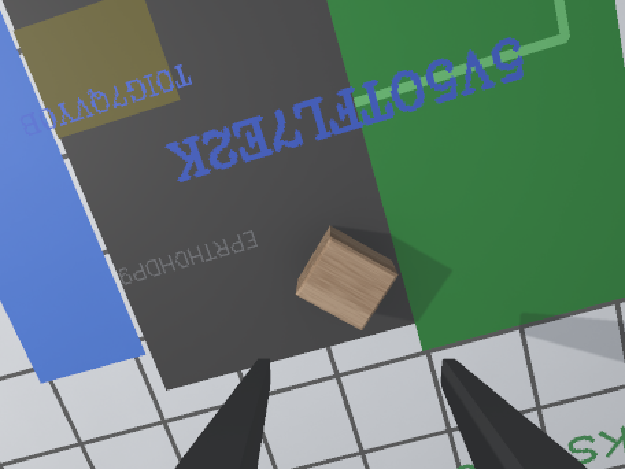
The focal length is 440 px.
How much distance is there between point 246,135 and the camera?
0.164 m

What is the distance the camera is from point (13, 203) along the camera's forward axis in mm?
173

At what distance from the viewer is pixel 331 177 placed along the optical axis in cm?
16.7

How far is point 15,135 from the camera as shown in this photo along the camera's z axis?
16.6cm

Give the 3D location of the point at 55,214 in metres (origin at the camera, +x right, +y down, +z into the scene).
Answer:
(-0.100, -0.008, 0.173)

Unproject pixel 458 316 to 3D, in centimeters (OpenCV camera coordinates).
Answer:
(6.0, 3.3, 17.9)

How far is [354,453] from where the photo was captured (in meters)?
0.196

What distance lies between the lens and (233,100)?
0.528 ft

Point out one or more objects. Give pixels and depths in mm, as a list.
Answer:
- block (346, 279): 157 mm

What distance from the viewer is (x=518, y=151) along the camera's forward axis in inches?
6.39

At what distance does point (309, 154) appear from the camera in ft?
0.541

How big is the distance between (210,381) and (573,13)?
0.652 ft
